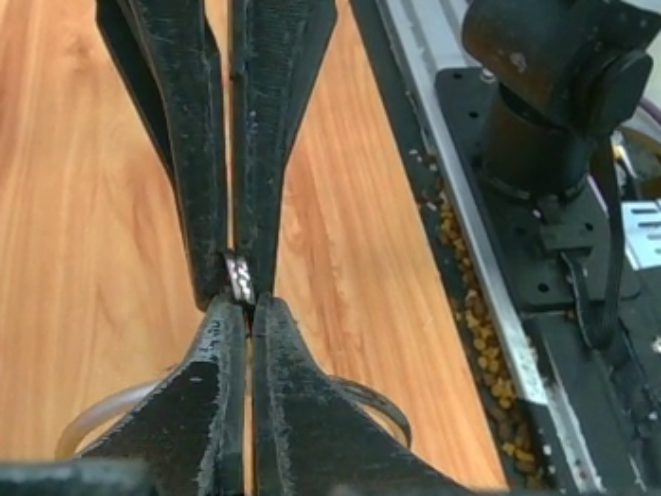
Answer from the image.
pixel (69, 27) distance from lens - 58.5 cm
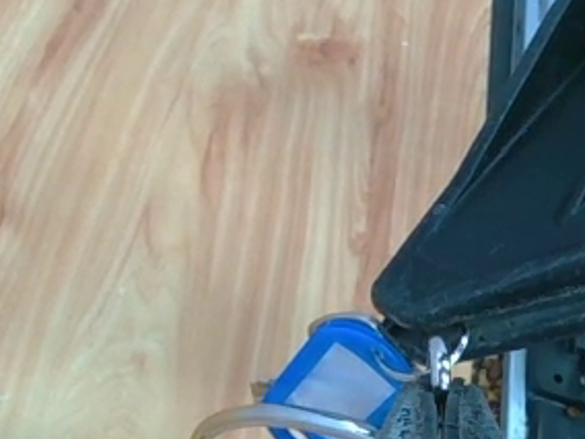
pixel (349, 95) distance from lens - 56.4 cm
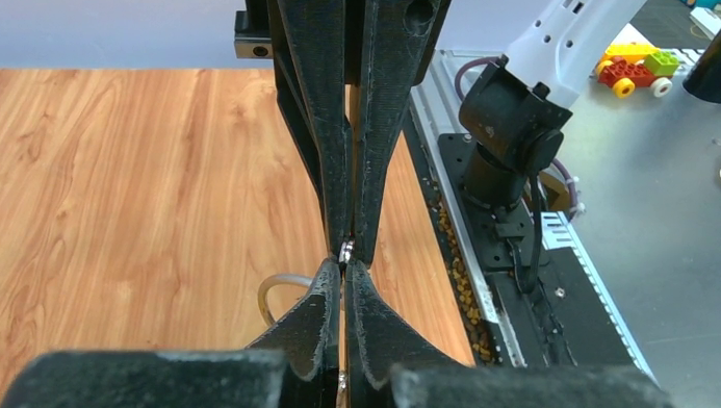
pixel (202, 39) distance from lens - 65.1 cm
